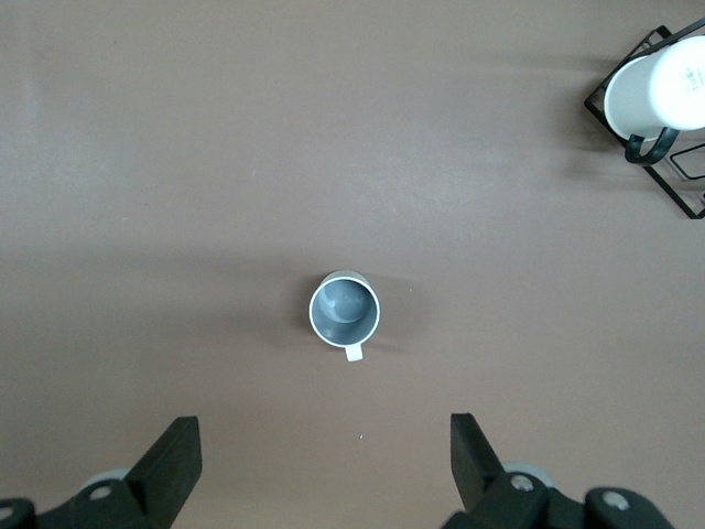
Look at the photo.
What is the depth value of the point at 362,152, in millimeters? Roughly 558 mm
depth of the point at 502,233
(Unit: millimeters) Roughly 571 mm
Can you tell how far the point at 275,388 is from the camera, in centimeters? Roughly 60.1 cm
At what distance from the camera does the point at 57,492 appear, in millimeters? Roughly 617 mm
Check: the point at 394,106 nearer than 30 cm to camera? No
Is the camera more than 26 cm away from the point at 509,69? Yes
